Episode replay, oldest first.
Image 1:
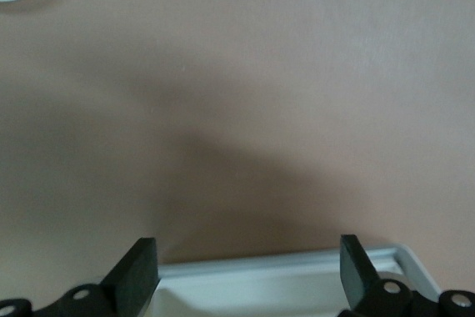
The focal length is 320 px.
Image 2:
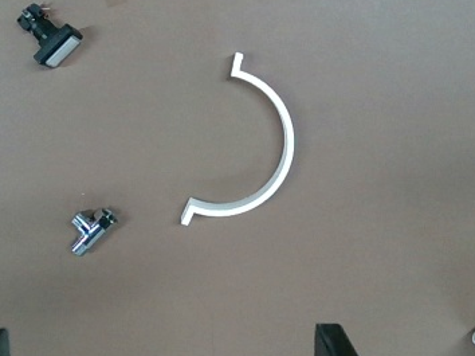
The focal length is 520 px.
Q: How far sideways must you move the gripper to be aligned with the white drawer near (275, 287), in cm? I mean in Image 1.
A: right 1.6 cm
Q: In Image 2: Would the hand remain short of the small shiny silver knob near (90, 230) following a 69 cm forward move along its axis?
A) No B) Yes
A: A
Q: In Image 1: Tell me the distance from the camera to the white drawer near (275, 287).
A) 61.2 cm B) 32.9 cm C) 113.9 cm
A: B
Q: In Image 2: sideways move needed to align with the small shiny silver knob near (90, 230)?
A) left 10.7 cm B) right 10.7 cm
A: A
